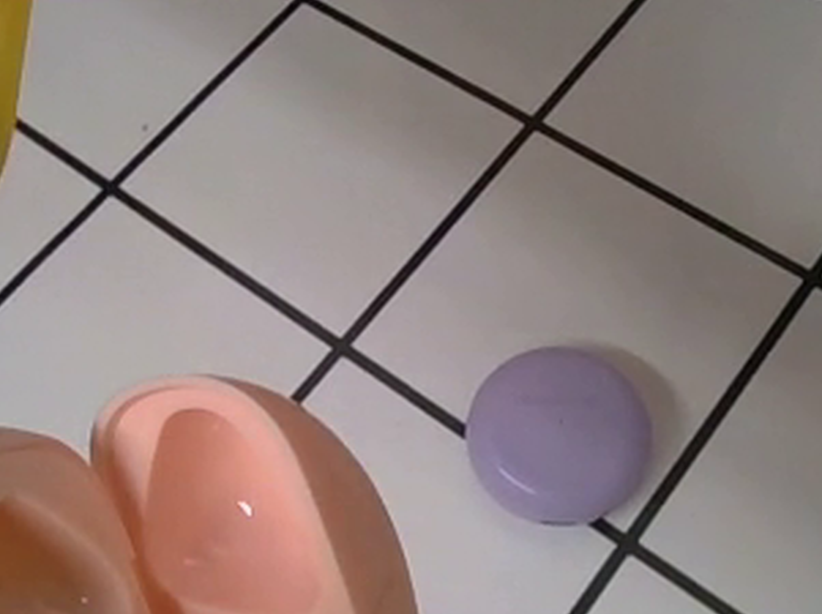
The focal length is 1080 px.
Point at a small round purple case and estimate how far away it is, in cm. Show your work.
Location: (561, 432)
Edges: (568, 345), (568, 525)
Span in the image = 525 - 345 = 180 px
Physical span ≈ 4.9 cm
Distance from the camera = focal length · physical span / span in the image = 1080 · 4.9 / 180 = 29.4 cm
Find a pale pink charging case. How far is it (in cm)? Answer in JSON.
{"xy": [94, 604], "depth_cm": 8.7}
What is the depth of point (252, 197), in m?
0.351
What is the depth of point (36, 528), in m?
0.083
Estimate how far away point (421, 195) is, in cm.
34.5
